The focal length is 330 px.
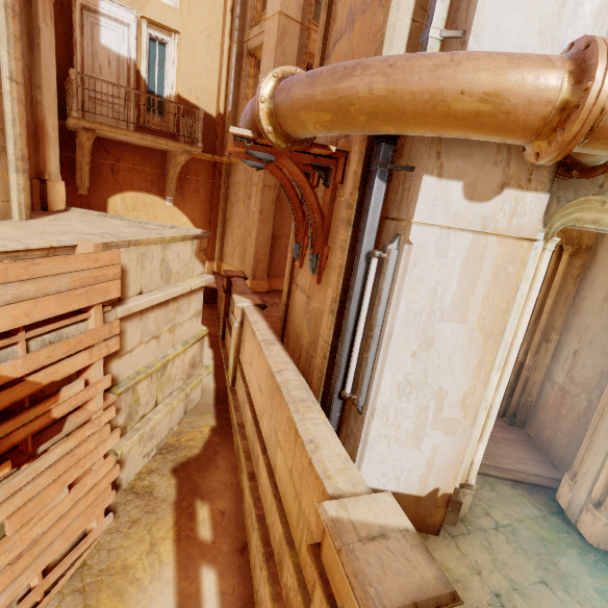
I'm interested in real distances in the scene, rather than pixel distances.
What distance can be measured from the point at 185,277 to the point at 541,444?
6.62 meters

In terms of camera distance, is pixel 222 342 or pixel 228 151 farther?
pixel 222 342

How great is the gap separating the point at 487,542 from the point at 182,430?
18.2ft

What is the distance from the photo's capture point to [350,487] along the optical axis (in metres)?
2.52

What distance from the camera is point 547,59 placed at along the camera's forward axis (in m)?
2.02

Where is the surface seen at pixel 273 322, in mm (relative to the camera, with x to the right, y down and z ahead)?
(-853, 494, 9207)

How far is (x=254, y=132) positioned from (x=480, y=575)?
4858 mm

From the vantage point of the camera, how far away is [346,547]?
80.4 inches

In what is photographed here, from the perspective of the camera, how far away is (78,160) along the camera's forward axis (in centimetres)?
1009

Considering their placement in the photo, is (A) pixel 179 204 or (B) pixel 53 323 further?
(A) pixel 179 204

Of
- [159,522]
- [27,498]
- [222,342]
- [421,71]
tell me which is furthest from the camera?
[222,342]

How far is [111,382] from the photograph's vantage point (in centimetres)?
480

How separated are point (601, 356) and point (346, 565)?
4.58 metres

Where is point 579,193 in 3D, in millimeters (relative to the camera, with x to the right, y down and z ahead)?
(2314, -935, 2806)

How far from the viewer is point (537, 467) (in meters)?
4.88

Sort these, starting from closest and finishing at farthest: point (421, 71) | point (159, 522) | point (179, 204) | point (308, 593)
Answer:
1. point (421, 71)
2. point (308, 593)
3. point (159, 522)
4. point (179, 204)

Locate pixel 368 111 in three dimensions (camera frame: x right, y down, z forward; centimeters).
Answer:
(47, -142, 243)

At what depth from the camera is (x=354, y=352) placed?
326 cm

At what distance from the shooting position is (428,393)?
3193mm

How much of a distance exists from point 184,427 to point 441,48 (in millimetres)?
7314

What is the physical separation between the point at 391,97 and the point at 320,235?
78.3 inches

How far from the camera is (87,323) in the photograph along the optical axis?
3.92 meters

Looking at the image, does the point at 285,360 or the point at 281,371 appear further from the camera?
the point at 285,360
